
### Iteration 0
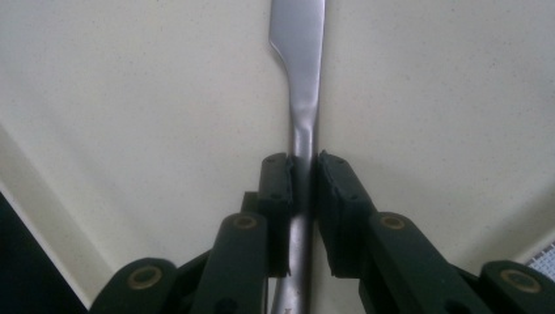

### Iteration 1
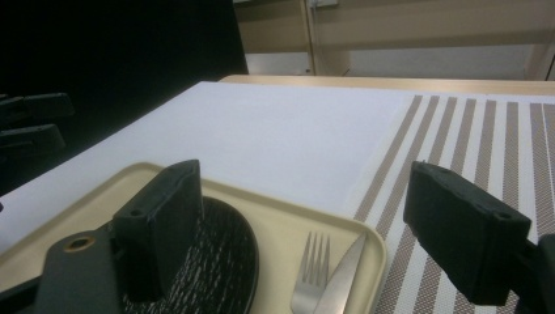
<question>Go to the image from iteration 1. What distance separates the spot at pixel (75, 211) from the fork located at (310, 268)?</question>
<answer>The real-world distance between the spot at pixel (75, 211) and the fork located at (310, 268) is approximately 31.2 centimetres.</answer>
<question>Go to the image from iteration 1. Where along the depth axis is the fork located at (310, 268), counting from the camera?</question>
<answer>The distance between the lens and the fork located at (310, 268) is 23.6 centimetres.</answer>
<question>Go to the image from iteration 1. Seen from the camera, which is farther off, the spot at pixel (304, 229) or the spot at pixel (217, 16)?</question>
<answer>Given the spot at pixel (304, 229) and the spot at pixel (217, 16), the farther one from the lens is the spot at pixel (217, 16).</answer>
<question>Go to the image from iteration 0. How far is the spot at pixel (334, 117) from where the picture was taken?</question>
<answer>The distance from the camera to the spot at pixel (334, 117) is 10.9 centimetres.</answer>
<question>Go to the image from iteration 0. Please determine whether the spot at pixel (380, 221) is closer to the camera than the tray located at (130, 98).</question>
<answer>yes</answer>
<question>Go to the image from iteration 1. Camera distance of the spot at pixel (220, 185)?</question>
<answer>The range from the camera to the spot at pixel (220, 185) is 33.8 centimetres.</answer>
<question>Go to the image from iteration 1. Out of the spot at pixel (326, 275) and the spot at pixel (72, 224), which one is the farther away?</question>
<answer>When the spot at pixel (326, 275) and the spot at pixel (72, 224) are compared by camera distance, the farther is the spot at pixel (72, 224).</answer>
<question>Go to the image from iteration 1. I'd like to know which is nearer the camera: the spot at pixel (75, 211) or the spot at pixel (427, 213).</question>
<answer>Between the spot at pixel (75, 211) and the spot at pixel (427, 213), the one that comes first in depth is the spot at pixel (427, 213).</answer>
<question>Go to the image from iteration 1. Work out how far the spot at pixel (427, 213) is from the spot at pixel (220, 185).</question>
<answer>The estimated distance from the spot at pixel (220, 185) to the spot at pixel (427, 213) is 27.5 centimetres.</answer>
